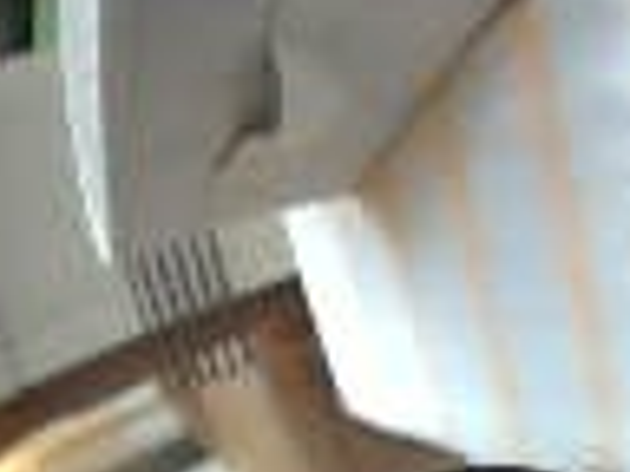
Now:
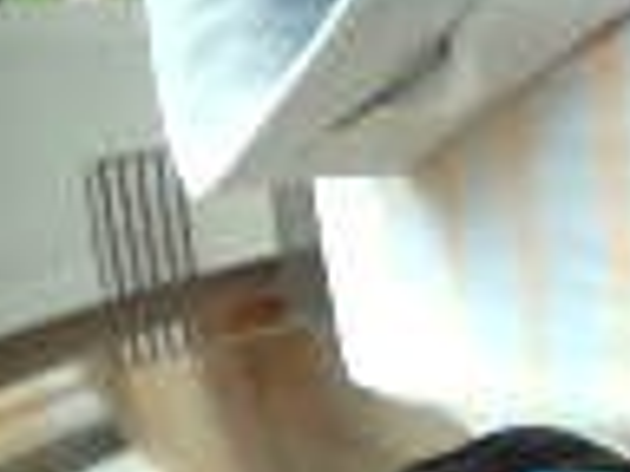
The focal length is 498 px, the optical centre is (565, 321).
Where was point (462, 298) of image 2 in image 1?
[424, 327]
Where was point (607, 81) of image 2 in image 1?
[531, 55]
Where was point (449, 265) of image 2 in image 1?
[404, 297]
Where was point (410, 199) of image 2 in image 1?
[358, 222]
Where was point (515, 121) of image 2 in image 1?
[440, 121]
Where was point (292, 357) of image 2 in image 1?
hidden
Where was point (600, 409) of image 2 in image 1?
[575, 449]
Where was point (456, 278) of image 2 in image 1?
[415, 306]
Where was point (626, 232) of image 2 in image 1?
[575, 244]
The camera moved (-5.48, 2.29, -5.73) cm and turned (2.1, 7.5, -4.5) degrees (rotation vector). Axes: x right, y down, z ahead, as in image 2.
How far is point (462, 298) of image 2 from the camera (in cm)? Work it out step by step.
In image 1: (424, 327)
Lens distortion: small
Corrected for the turn = (424, 327) rotated by (-2.1, -7.5, 4.5) degrees = (350, 332)
Parallax in x = 350 - 462 = -112 px
Pixels from centre = 350 - 565 = -215 px
Depth = (focal length × move right - pixels from centre × move ahead) / parallax = (498 × (-5.48) - (-215) × (-5.73)) / (-112) = (-2729.04 - 1231.95) / (-112) = -3960.99 / (-112) = 35.4 cm
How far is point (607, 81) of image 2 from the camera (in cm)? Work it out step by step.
In image 1: (531, 55)
Lens distortion: too large to triangulate
Estimated depth ≈ 25.1 cm
